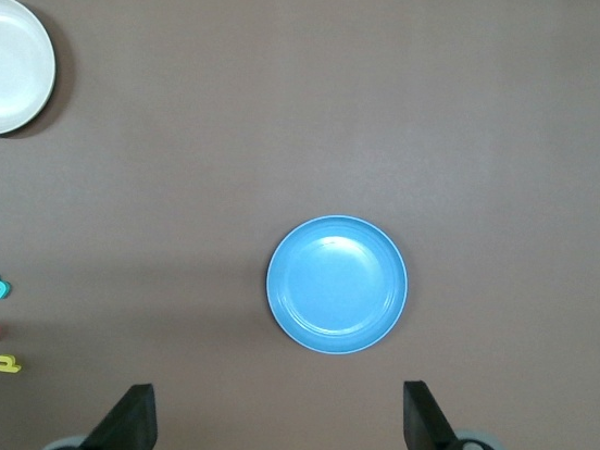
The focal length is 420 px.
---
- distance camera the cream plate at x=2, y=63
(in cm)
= 62.1
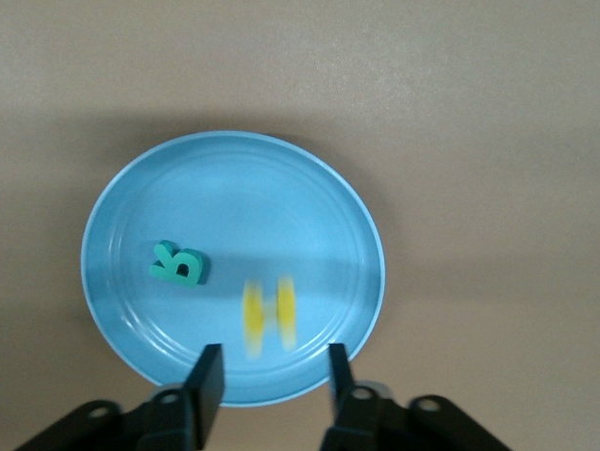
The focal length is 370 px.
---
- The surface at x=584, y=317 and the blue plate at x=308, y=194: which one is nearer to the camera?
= blue plate at x=308, y=194
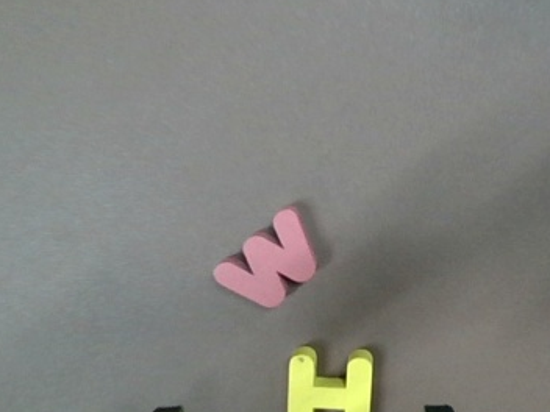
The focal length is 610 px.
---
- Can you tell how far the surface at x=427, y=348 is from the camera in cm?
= 21.4
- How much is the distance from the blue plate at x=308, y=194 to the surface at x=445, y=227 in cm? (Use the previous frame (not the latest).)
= 10.1
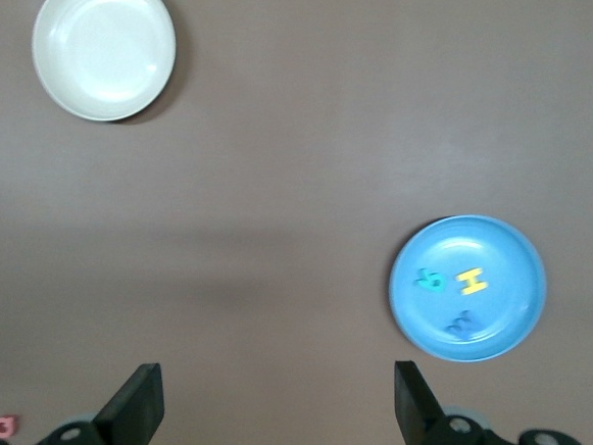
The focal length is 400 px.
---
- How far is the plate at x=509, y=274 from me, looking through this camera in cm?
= 52.2
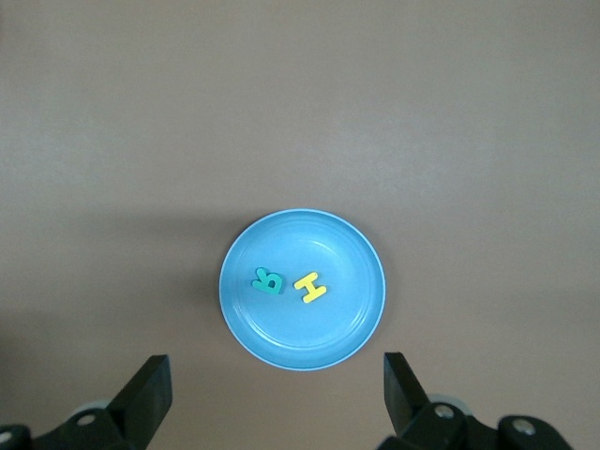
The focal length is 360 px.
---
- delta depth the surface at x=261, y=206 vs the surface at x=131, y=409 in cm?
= 33.1
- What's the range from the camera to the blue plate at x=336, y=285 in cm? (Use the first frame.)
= 60.6
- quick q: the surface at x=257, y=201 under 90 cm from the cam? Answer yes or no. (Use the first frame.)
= Yes.
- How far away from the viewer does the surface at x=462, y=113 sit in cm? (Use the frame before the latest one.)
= 52.2
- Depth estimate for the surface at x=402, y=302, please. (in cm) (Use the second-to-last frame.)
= 53.3
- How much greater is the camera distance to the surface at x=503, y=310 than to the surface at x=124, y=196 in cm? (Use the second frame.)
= 5.0
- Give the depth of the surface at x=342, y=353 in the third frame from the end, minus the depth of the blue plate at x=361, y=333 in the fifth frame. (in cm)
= -22.1
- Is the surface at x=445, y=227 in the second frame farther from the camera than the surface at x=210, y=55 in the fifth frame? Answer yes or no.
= No.
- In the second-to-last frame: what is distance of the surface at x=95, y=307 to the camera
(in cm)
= 58.9
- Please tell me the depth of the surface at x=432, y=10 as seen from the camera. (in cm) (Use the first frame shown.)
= 59.8
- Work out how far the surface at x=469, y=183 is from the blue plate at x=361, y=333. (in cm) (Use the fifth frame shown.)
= 22.4
